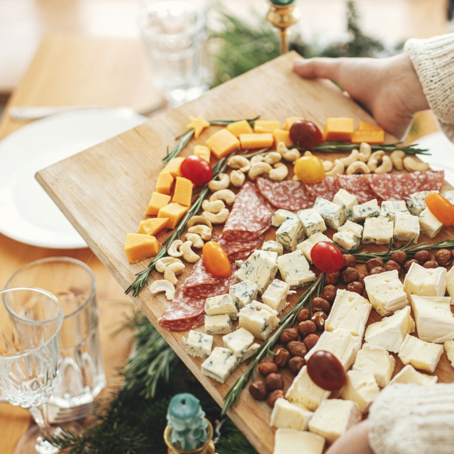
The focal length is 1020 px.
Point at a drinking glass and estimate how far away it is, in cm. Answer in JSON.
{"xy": [71, 333], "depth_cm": 85.3}
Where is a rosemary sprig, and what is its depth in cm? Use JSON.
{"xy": [442, 244], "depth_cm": 83.6}
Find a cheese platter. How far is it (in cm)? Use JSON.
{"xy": [306, 255], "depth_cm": 82.2}
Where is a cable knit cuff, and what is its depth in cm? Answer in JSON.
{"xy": [432, 444], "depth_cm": 65.9}
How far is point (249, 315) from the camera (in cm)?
77.0
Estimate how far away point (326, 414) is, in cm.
72.2
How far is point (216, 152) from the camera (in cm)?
89.4
